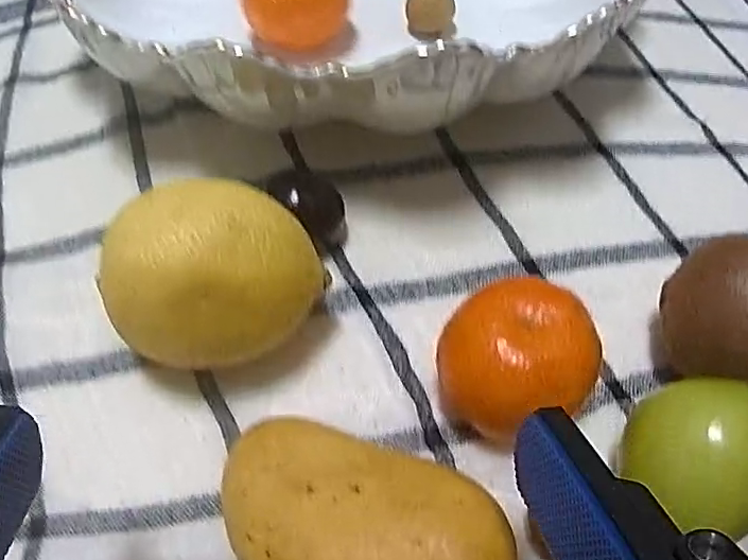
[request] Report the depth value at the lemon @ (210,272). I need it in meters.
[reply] 0.164 m
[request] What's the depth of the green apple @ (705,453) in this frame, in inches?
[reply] 4.9 in
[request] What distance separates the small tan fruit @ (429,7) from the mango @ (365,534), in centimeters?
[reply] 22.2 cm
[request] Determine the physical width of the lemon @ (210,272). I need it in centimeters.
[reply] 5.8 cm
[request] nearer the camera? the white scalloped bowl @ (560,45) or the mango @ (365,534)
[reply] the mango
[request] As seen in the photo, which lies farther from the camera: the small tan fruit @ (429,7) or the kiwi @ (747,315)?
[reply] the small tan fruit
